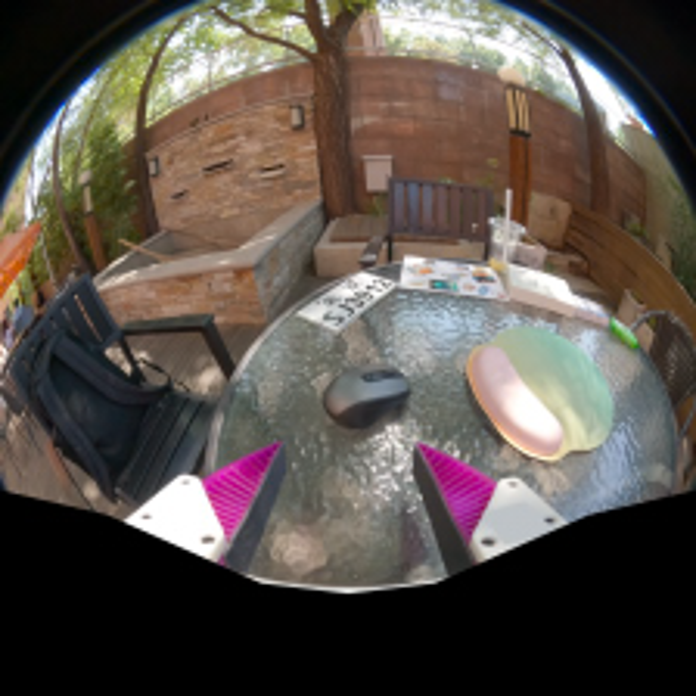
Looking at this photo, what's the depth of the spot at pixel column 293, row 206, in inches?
112.8 inches
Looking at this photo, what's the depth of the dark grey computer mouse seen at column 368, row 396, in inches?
10.0 inches
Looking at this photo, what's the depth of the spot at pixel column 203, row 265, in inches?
58.8 inches
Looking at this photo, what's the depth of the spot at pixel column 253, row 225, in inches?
119.9 inches
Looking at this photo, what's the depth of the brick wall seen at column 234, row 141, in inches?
91.2 inches
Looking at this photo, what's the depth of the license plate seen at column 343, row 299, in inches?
17.6 inches
